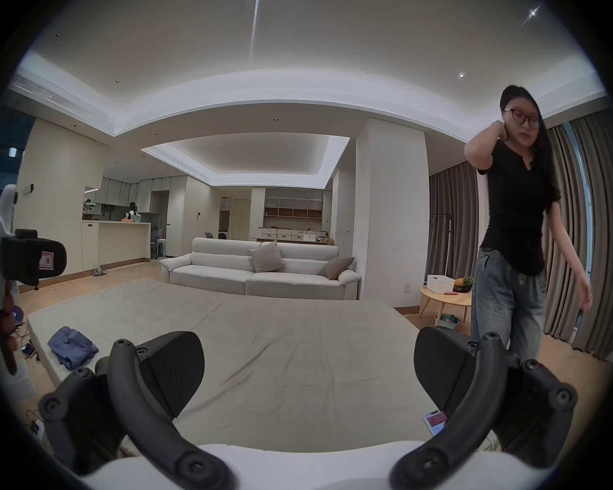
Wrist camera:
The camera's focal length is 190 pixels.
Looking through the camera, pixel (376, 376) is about 0.49 meters away.
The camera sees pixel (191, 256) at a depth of 2.64 meters.
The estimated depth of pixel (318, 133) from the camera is 2.40 meters.
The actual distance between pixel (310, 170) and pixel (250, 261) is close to 3.31 meters.
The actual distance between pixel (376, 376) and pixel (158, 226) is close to 6.59 meters.
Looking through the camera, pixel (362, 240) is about 2.13 meters away.
